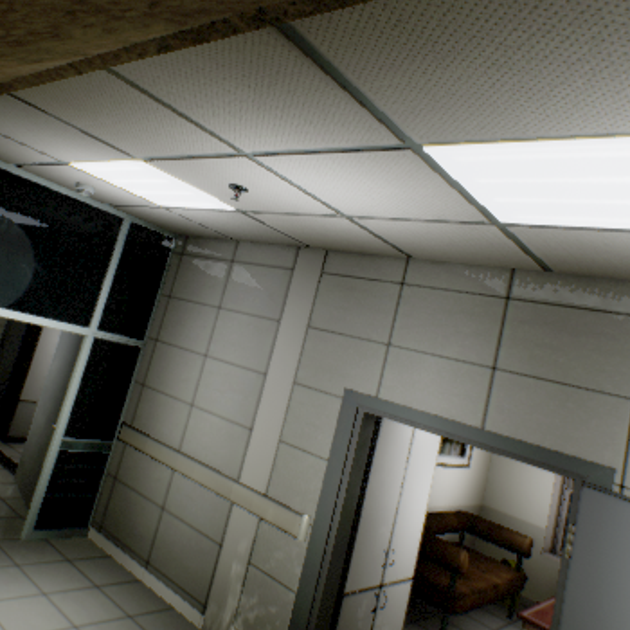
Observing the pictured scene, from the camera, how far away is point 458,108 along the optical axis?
6.49 feet

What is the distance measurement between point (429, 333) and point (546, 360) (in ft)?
2.68

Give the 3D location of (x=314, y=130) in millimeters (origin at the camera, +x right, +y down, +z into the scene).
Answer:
(-10, -816, 2453)

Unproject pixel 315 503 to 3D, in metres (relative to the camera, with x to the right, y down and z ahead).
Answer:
(-0.02, 1.41, 4.67)

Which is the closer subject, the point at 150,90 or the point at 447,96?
the point at 447,96

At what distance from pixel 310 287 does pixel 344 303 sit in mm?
381

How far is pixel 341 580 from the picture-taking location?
493cm

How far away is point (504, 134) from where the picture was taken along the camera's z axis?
209 centimetres

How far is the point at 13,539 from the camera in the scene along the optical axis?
18.1ft

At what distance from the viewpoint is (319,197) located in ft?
11.4

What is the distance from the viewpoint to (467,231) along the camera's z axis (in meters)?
3.46

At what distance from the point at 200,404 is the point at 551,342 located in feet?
10.5

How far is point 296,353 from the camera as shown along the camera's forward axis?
16.5 feet

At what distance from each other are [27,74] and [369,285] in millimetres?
3097

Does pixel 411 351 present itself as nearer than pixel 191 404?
Yes

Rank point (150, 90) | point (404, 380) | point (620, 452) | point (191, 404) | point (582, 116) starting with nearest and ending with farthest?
point (582, 116), point (150, 90), point (620, 452), point (404, 380), point (191, 404)

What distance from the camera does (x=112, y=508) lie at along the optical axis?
19.7 ft

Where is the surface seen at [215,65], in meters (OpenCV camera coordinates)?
(-0.38, -0.94, 2.04)

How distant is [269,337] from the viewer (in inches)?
208

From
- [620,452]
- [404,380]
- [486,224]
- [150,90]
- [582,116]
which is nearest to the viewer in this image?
[582,116]

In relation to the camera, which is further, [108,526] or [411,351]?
[108,526]

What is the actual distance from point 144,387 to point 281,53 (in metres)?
4.89

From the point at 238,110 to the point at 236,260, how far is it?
11.0ft
